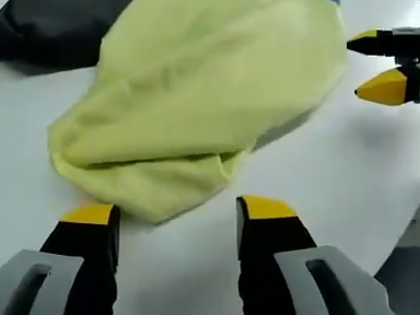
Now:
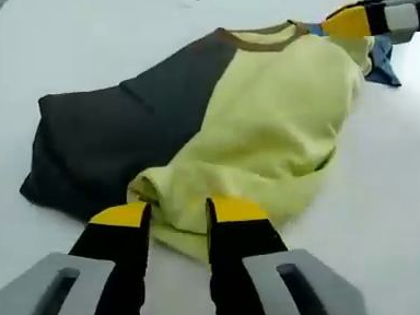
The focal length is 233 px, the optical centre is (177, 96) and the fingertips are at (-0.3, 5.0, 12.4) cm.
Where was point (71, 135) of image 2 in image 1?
[28, 10]
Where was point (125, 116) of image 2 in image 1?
[72, 1]
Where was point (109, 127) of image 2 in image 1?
[58, 5]
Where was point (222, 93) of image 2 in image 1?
out of view
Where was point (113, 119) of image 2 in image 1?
[62, 1]
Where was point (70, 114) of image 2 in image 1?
out of view
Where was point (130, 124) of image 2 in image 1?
[75, 4]
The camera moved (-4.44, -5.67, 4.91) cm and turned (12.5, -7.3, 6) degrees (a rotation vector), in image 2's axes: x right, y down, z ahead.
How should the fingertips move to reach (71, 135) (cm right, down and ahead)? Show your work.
Same point in image 1: (28, 10)
Lens distortion: too large to triangulate
Depth: about 15.5 cm
Right of the camera: about -7.7 cm
Down from the camera: about 2.8 cm
From the fingertips = (right, down, depth) - fingertips = (-7.7, 2.8, 15.5) - (-0.3, 5.0, 12.4) = (-7.4, -2.2, 3.1) cm
Would closing now pinch that exact spot? no
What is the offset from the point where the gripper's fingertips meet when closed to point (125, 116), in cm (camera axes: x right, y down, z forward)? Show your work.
Same point in image 1: (72, 1)
Lens distortion: too large to triangulate
Depth: about 18.8 cm
Right of the camera = (x - centre x) * depth / focal length = (125 - 177) * 18.8 / 233 = -4.2 cm
Down from the camera = (y - centre y) * depth / focal length = (116 - 96) * 18.8 / 233 = 1.6 cm
From the fingertips = (right, down, depth) - fingertips = (-4.2, 1.6, 18.8) - (-0.3, 5.0, 12.4) = (-3.9, -3.4, 6.4) cm
Would closing now pinch that exact spot? no
